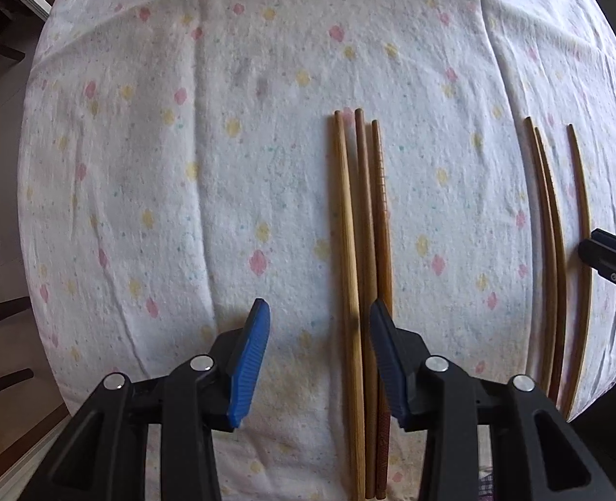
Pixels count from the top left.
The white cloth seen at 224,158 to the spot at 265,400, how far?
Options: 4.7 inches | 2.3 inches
4.7 inches

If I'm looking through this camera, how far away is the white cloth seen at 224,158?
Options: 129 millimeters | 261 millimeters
129 millimeters

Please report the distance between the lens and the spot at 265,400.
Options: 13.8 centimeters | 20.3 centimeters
13.8 centimeters

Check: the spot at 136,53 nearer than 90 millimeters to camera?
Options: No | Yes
No

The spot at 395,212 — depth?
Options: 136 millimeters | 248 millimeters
136 millimeters

